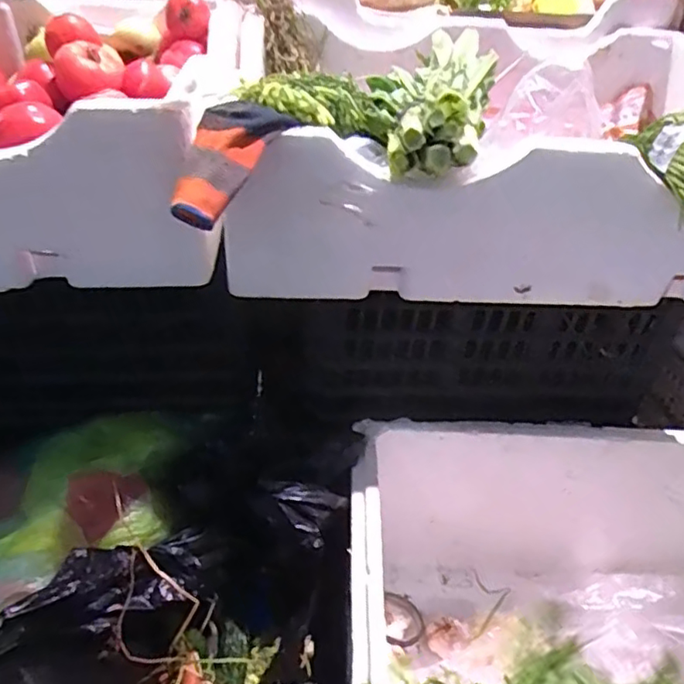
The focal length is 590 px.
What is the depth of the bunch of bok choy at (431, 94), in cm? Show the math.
Endpoints: (438, 29), (438, 175)
True span ≈ 13.4 cm
Span in pixels = 175 - 29 = 146 px
Depth = focal length · true span / span in pixels = 590 · 13.4 / 146 = 54.2 cm
